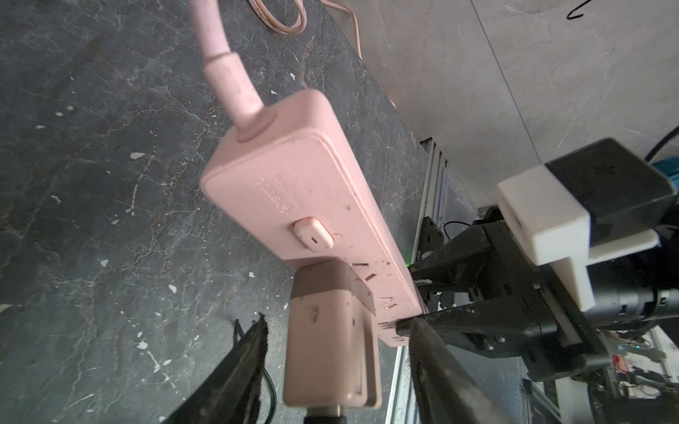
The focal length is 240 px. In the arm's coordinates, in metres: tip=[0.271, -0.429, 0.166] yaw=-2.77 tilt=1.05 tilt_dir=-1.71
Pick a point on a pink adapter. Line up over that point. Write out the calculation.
Pink adapter: at (331, 348)
Spot straight below the gripper: (338, 336)
Error right in the picture ≈ -0.016 m
Error up in the picture ≈ -0.001 m
Picture right, in the arm's axes = (cos(yaw), sin(yaw)) = (cos(-2.77), sin(-2.77)) = (-0.932, -0.363)
Picture up, in the arm's axes = (-sin(yaw), cos(yaw)) = (0.363, -0.932)
Move = error right × picture right + error up × picture up = -0.016 × (-0.932, -0.363) + (-0.001) × (0.363, -0.932) = (0.015, 0.007) m
Target = tip + move = (0.271, -0.429) + (0.015, 0.007) = (0.286, -0.422) m
Length of the move = √(0.015² + 0.007²) = 0.017 m
Lined up before the move (within 0.02 m)? 0.017 < 0.02, so yes
